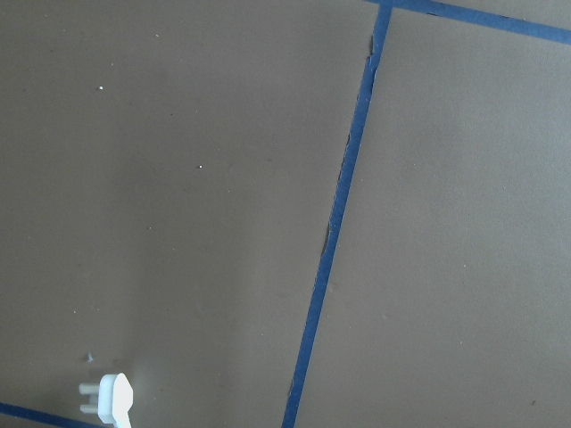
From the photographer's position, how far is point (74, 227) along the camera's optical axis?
34.2 centimetres

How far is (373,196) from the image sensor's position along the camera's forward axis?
329mm

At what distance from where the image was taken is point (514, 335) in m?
0.337

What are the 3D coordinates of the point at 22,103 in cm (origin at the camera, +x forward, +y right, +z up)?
(33.2, -21.3, 8.8)

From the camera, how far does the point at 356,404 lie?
13.69 inches

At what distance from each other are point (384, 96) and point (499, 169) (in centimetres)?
10.6

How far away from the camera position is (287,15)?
317 mm

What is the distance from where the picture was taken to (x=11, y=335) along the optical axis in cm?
35.4

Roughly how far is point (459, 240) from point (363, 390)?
14.8 cm

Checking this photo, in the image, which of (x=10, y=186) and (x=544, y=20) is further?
(x=10, y=186)

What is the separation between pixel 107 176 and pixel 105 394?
0.179m

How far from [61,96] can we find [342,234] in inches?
9.90

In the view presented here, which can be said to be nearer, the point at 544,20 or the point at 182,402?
the point at 544,20

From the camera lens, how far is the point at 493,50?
31.3cm

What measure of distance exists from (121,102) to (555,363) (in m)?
0.412

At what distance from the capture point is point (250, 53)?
1.052 ft

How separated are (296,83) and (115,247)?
0.199 meters

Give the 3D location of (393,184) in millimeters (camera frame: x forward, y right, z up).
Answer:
(328, 84, 23)

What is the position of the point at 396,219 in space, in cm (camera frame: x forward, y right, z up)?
(33.0, 8.8, -0.6)

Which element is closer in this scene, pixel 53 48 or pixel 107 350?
pixel 53 48

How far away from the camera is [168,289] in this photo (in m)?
0.344
